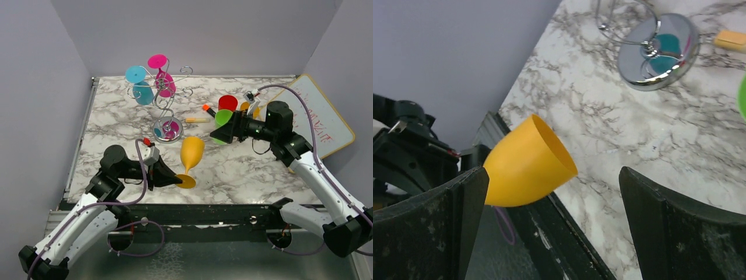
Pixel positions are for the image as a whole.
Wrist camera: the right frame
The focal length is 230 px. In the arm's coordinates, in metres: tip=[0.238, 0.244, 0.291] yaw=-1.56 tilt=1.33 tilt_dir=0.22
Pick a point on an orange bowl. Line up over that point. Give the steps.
Orange bowl: at (527, 164)
Spot straight below the gripper: (678, 204)
Gap right in the picture: about -0.059 m
Gap up in the picture: about 0.023 m
Picture right, in the arm's axes = (cos(yaw), sin(yaw)) = (cos(-1.56), sin(-1.56)) = (0.011, -1.000)
Picture up, in the arm's axes = (-sin(yaw), cos(yaw)) = (1.000, 0.011)
Move = gap right * picture right + gap up * picture up = -0.059 * (0.011, -1.000) + 0.023 * (1.000, 0.011) = (0.022, 0.059) m
Target = tip + move = (0.238, 0.244) + (0.022, 0.059) = (0.260, 0.303) m
Length of the move = sqrt(0.022^2 + 0.059^2) = 0.063 m
Lined up to begin with (within 0.02 m)? 0.063 >= 0.02, so no
